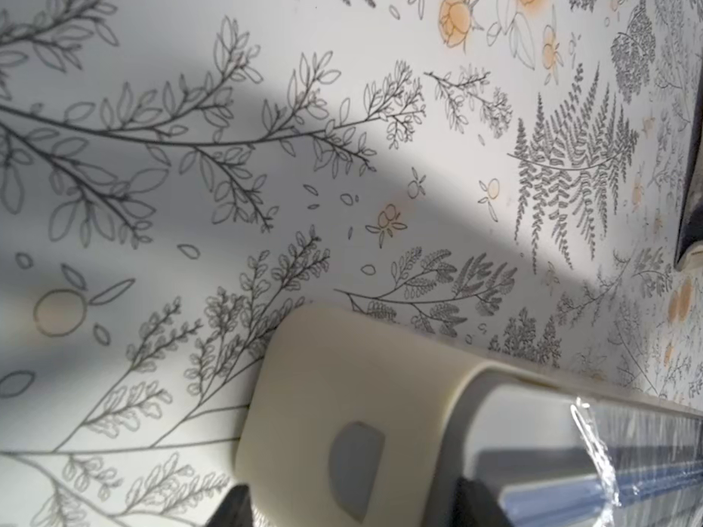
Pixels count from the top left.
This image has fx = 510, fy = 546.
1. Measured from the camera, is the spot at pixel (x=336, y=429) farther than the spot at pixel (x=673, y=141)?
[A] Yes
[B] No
B
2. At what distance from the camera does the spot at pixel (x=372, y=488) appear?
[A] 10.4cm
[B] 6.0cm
A
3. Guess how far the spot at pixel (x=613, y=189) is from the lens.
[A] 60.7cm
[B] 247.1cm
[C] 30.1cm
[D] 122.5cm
C
